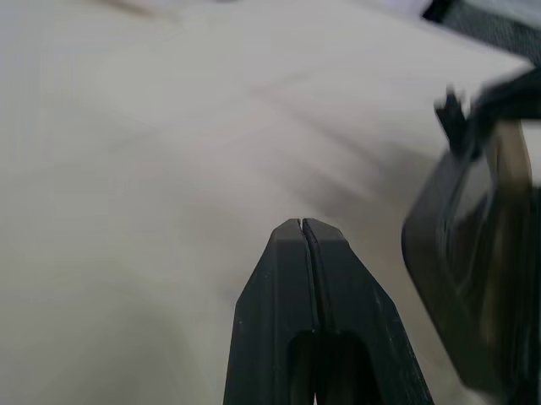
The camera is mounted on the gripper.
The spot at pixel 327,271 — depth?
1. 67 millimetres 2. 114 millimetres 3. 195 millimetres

1

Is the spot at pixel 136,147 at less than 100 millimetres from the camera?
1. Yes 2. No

2

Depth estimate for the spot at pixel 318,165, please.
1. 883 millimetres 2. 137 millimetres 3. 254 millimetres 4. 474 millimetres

3

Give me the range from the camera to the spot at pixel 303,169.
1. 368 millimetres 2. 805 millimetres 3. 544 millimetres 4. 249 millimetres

4

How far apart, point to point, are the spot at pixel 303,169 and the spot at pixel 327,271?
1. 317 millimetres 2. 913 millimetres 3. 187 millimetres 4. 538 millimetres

3

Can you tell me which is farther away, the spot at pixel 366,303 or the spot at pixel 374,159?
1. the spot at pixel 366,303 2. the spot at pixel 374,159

2

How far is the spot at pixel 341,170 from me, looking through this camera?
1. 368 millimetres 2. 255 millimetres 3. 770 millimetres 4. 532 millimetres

2

